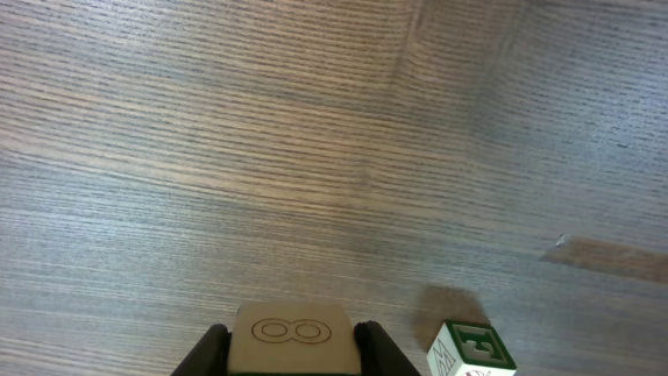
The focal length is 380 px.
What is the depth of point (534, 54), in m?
0.141
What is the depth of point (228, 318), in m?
0.212
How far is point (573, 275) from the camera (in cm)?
19.3
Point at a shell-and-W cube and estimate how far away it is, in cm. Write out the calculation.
Location: (473, 366)
Edge pixels: (427, 358), (516, 368)
Size in the image = √((516 - 427)² + (368 - 358)²) = 90 px
Physical size ≈ 4.6 cm
Depth = focal length × physical size / size in the image = 380 × 4.6 / 90 = 19.4 cm
